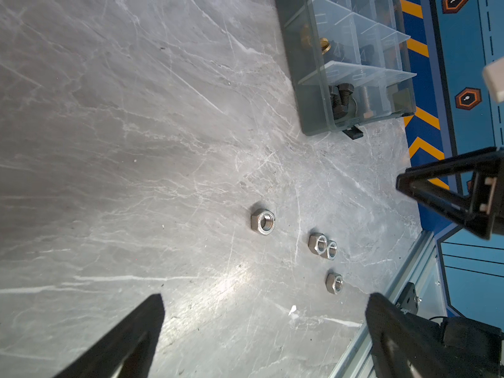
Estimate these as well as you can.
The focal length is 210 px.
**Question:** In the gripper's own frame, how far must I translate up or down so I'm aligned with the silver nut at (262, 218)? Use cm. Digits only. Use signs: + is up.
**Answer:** -4.2

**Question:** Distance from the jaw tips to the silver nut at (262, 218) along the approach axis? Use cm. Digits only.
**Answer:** 12.4

